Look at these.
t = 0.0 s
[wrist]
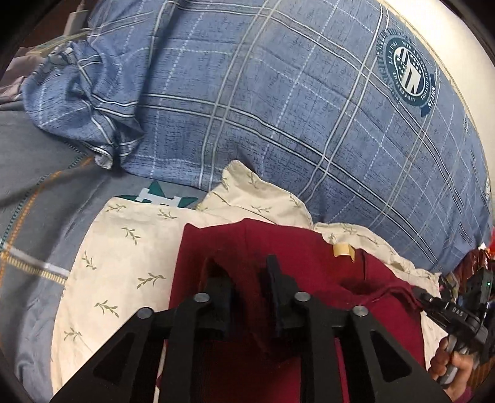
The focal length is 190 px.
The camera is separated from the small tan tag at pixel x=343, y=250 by 237 millimetres.
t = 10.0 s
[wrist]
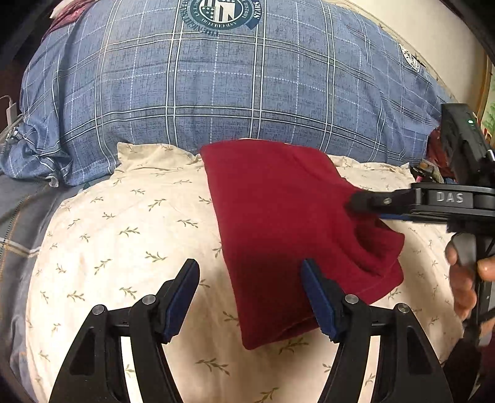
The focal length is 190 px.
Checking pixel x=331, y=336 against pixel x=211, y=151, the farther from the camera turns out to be pixel x=211, y=151.
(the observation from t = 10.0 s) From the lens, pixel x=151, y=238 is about 187 millimetres away.
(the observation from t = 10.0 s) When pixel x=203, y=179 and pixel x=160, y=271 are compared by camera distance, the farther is pixel x=203, y=179.
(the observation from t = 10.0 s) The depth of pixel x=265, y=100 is 304 millimetres.
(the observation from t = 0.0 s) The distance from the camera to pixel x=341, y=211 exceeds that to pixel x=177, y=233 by 88 millimetres.
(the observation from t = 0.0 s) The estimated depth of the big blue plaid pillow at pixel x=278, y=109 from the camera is 201 millimetres.
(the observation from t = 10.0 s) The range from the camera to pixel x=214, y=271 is 173 millimetres.
